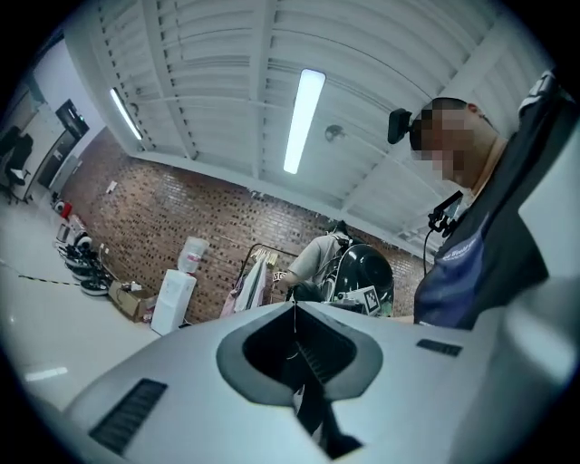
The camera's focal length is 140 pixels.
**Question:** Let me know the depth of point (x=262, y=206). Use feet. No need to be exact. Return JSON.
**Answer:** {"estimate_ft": 7}

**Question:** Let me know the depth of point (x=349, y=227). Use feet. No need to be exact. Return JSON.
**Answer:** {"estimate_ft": 8}

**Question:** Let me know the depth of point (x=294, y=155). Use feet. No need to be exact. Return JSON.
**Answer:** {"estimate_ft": 5}

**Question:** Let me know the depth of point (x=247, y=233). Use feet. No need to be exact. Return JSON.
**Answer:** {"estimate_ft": 7}

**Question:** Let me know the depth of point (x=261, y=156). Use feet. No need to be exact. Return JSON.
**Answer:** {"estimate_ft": 7}

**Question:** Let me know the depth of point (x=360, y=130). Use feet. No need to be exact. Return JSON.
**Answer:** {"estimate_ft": 4}

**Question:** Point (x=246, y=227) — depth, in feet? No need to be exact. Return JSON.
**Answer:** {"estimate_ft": 7}

